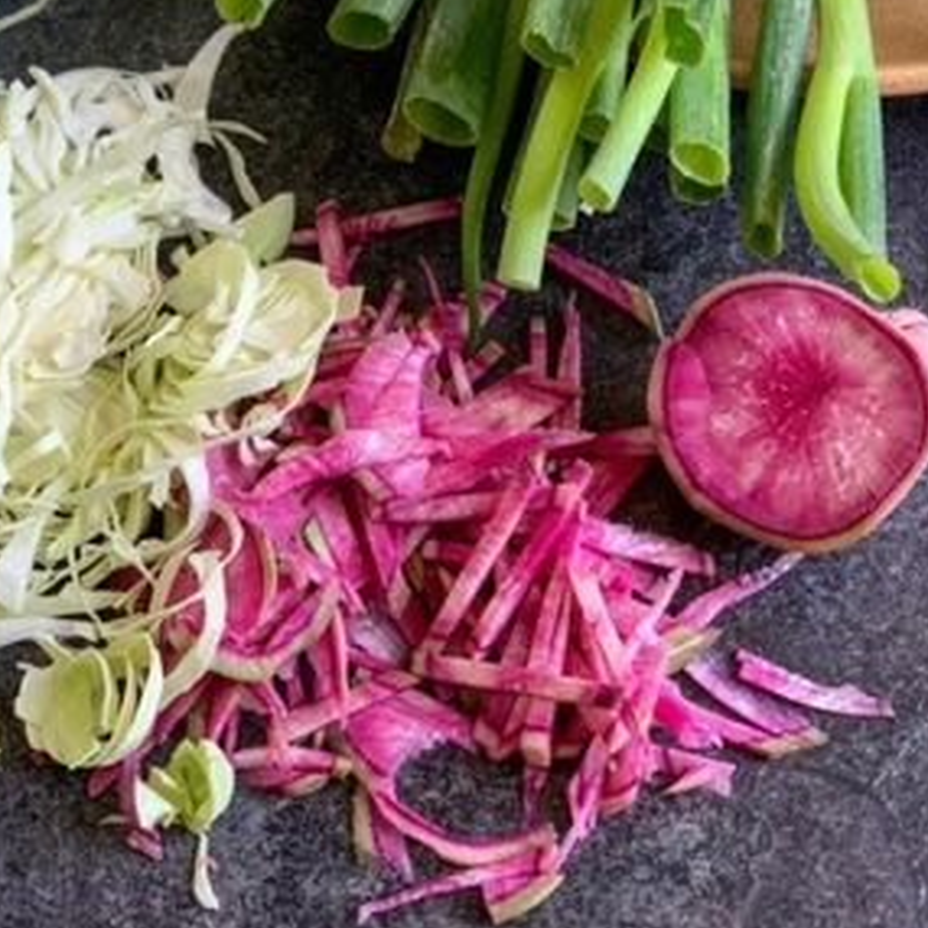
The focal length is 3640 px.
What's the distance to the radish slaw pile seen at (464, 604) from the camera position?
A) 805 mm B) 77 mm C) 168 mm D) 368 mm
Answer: A)
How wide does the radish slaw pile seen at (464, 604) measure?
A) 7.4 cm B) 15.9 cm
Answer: B)
